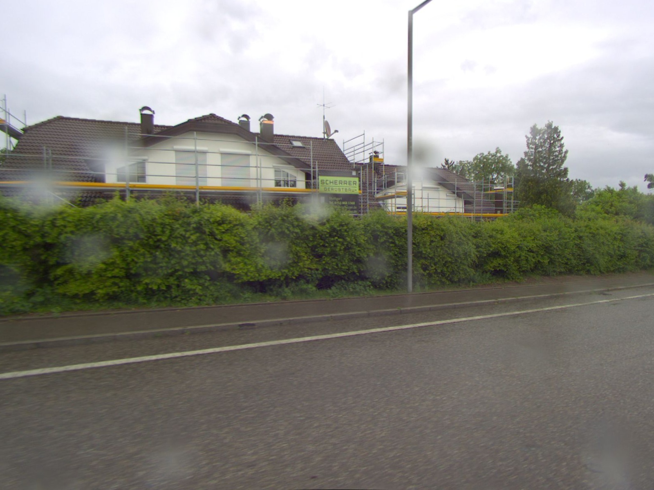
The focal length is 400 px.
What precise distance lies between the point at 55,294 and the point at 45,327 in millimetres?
634

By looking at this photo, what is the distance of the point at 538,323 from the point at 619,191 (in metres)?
25.3

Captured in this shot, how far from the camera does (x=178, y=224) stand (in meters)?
9.06

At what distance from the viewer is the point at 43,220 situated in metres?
7.76

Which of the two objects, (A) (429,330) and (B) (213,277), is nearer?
(B) (213,277)

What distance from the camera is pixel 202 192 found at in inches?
718

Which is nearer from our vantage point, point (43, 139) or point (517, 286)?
point (517, 286)

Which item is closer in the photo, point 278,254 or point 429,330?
point 278,254

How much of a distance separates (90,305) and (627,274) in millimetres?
23783

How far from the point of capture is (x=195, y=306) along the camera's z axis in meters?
8.95

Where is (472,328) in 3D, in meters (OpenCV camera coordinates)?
(2.77, 1.53, 7.54)

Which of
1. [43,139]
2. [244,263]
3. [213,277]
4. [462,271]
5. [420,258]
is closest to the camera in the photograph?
[244,263]

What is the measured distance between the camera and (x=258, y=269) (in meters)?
10.1

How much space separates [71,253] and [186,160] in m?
11.0

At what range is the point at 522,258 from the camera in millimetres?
15720

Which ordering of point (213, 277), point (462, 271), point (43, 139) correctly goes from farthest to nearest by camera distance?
point (43, 139) → point (462, 271) → point (213, 277)

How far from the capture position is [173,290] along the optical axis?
29.5ft

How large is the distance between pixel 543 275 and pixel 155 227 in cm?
1531

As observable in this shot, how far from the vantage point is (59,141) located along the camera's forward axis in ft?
65.3

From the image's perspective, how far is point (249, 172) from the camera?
64.1 feet

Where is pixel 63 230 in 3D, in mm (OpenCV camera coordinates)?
(-5018, -259, 7842)

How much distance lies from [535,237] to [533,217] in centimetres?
248

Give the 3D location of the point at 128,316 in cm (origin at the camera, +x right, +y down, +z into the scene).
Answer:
(-419, 145, 865)
